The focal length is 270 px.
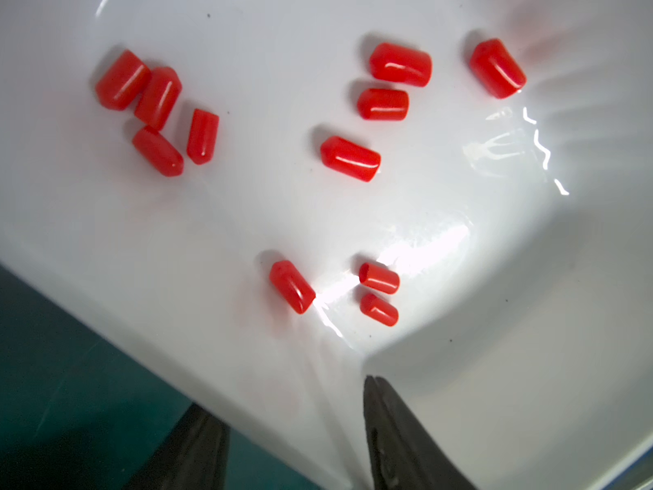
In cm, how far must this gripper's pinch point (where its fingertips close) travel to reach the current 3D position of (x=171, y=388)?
7.2

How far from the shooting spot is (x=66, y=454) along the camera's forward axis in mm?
118

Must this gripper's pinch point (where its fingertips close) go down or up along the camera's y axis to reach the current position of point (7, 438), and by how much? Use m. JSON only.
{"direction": "down", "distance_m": 0.032}

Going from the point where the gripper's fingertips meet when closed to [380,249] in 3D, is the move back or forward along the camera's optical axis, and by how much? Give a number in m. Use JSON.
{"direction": "forward", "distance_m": 0.037}

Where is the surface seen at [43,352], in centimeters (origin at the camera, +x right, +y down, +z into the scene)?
(-11.9, 4.2, 10.5)

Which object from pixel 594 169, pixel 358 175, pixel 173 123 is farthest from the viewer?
pixel 594 169

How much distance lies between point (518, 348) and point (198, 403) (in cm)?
15.6

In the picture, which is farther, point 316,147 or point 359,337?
point 359,337

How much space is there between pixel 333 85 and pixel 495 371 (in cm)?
15.4

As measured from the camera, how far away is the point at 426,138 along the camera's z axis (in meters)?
0.12

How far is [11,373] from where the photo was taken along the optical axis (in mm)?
103

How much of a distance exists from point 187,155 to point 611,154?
7.33 inches

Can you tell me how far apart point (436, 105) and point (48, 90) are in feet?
0.48

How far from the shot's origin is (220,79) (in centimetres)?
9.7

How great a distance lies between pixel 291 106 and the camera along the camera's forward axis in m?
0.11

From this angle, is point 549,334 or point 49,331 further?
point 549,334

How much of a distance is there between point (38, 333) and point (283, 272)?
0.338 ft

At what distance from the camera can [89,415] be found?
0.12m

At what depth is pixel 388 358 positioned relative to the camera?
152 millimetres

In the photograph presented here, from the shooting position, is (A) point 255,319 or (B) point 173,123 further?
(A) point 255,319

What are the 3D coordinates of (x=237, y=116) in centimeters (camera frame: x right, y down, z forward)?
(-3.4, -4.6, 10.2)

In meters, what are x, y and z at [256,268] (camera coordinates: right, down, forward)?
(-0.031, 0.010, 0.119)

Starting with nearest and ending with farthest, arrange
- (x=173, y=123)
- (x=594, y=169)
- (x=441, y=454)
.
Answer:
(x=441, y=454) → (x=173, y=123) → (x=594, y=169)

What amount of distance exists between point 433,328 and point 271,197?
10.8 centimetres

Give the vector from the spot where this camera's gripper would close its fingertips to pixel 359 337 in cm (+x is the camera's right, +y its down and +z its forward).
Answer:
(2.6, -0.4, 4.7)

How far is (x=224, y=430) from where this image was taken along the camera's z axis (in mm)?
86

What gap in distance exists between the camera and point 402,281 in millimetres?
141
